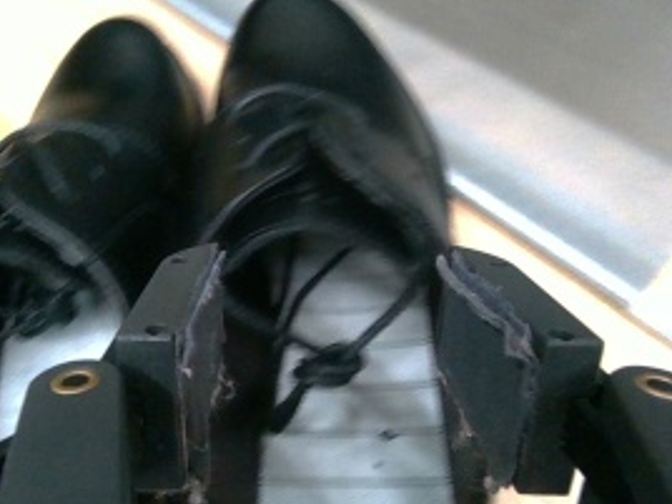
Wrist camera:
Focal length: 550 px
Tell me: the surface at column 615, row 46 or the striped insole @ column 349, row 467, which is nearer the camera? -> striped insole @ column 349, row 467
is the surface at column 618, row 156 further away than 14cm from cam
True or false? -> true
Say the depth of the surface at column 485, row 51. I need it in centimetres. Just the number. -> 31.6
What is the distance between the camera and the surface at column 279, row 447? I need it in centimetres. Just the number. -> 19.9
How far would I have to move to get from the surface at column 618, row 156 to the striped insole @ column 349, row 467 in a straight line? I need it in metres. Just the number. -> 0.198
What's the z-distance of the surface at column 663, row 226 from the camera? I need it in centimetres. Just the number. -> 25.9
